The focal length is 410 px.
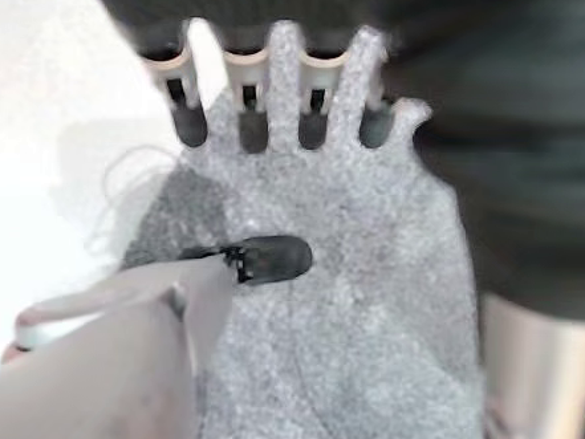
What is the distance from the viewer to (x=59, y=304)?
259 mm

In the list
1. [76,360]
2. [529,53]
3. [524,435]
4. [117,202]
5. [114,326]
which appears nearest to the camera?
[529,53]

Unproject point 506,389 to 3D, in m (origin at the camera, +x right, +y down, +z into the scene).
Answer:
(0.060, 0.048, 0.117)

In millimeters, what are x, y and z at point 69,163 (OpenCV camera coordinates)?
(-305, -76, 573)

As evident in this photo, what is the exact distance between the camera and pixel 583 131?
7.0 centimetres

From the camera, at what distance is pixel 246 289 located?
1.942ft

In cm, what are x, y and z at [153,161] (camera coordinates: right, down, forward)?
(-19.5, -8.1, 58.5)

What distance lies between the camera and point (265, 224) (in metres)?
0.598

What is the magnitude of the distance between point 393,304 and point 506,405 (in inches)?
20.18

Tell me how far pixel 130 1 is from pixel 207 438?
1.978 ft

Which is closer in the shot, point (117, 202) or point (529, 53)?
point (529, 53)

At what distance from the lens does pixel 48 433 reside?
0.366ft

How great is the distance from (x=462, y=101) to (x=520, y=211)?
0.026m

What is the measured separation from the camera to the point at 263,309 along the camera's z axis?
23.40 inches

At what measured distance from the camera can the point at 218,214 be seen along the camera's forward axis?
23.26 inches

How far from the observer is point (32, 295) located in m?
0.564

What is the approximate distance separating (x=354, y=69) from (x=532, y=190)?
0.578m

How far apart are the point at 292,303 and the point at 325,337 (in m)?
0.071

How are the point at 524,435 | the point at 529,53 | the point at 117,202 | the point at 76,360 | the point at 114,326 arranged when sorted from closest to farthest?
the point at 529,53 → the point at 524,435 → the point at 76,360 → the point at 114,326 → the point at 117,202

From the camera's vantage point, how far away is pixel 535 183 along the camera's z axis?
0.254 feet

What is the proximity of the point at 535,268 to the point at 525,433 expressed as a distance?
0.199 ft

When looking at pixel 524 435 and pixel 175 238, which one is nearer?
pixel 524 435

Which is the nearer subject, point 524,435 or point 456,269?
point 524,435
